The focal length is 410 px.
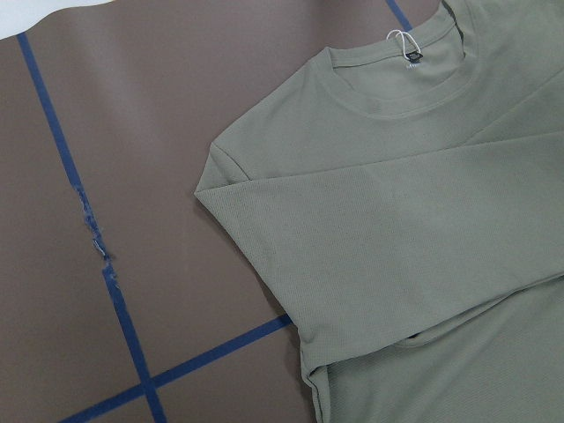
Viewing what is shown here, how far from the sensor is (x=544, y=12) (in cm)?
48.4

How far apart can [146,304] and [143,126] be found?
18.0cm

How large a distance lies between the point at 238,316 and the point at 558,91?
0.422 meters

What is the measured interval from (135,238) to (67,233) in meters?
0.064

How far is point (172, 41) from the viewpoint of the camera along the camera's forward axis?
45.1 cm

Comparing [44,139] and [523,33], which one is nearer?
[44,139]

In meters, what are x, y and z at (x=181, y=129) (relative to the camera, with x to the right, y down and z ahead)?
(-0.103, -0.087, 0.422)

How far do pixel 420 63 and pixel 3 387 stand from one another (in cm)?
51.4

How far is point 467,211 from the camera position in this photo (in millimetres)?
406

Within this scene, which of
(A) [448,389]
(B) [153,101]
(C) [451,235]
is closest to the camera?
(A) [448,389]

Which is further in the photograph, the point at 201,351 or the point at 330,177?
the point at 330,177

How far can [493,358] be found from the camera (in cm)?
36.9

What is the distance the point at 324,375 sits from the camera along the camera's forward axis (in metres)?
0.356

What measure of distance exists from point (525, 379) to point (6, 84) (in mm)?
585

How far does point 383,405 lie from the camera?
1.170ft

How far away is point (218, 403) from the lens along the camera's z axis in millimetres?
351

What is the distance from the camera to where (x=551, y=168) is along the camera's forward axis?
1.388ft

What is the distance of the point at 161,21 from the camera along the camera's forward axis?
458 millimetres

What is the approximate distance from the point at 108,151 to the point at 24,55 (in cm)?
15.1

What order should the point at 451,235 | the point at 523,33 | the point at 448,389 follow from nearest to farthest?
1. the point at 448,389
2. the point at 451,235
3. the point at 523,33

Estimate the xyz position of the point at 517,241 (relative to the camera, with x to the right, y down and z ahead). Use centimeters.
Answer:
(22.9, 2.7, 39.8)

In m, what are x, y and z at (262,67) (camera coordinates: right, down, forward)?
(-0.022, -0.160, 0.447)
